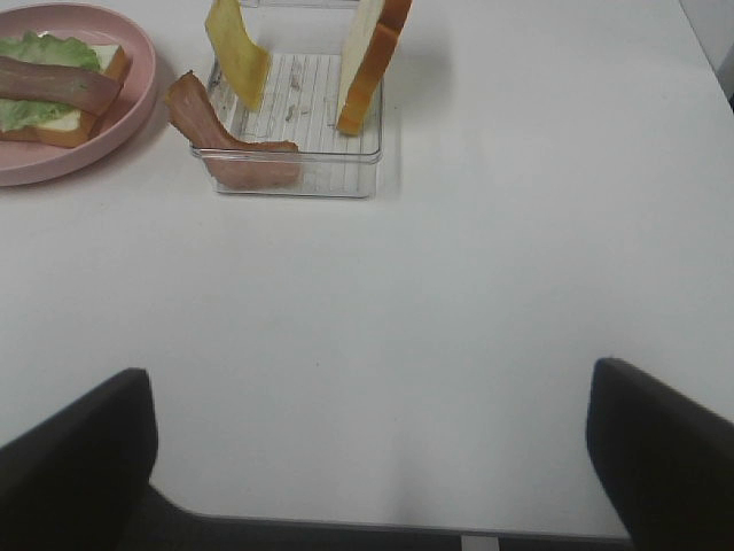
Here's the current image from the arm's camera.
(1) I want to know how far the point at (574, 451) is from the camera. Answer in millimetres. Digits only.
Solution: 324
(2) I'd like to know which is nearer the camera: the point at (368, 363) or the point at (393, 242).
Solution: point at (368, 363)
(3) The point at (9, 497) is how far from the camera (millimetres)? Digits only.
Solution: 76
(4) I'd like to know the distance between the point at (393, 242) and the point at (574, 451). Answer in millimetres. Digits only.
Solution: 174
